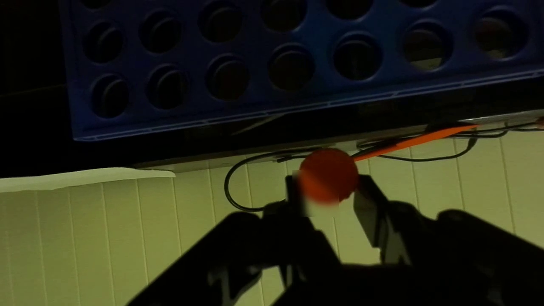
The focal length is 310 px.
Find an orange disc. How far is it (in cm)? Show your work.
Location: (327, 174)
Edge pixels: (298, 176), (358, 176)
Span in pixels = 358 − 298 = 60 px
Actual span ≈ 3.0 cm
Distance = focal length × actual span / span in pixels = 310 × 3.0 / 60 = 15.5 cm
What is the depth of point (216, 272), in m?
0.093
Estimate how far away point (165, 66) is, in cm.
17.3
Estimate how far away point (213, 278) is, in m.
0.092
